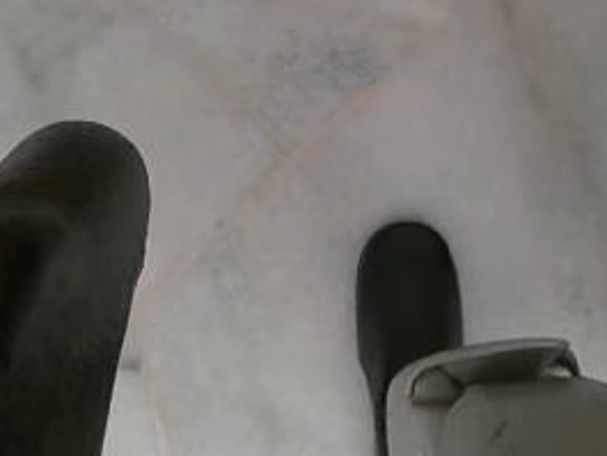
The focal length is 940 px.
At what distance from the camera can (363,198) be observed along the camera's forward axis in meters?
0.61

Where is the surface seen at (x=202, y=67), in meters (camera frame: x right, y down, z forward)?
(-0.066, -0.106, 0.615)

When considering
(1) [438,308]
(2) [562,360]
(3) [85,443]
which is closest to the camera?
(3) [85,443]

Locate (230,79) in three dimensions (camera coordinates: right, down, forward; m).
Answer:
(-0.048, -0.099, 0.614)

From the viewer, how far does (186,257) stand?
623 mm

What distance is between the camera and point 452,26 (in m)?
0.60

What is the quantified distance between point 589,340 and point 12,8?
0.44m

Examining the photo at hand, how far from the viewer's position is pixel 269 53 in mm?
611

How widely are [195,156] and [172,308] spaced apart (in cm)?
10.0

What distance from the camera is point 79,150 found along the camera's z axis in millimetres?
95

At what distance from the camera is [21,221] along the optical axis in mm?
79

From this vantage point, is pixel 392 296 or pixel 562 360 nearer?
pixel 562 360

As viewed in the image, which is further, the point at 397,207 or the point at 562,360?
the point at 397,207

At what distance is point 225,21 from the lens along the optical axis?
2.007 feet

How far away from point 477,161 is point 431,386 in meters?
0.31

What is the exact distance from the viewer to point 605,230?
60.3 centimetres

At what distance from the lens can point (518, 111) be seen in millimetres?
602

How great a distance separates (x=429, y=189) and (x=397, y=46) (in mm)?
96

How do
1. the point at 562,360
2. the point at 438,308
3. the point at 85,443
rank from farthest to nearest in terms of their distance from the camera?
the point at 438,308, the point at 562,360, the point at 85,443

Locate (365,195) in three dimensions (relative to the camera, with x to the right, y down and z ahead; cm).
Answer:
(4.1, -2.2, 61.2)

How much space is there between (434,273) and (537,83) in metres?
0.14

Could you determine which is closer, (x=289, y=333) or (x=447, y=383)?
(x=447, y=383)

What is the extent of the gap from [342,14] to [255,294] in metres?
0.19
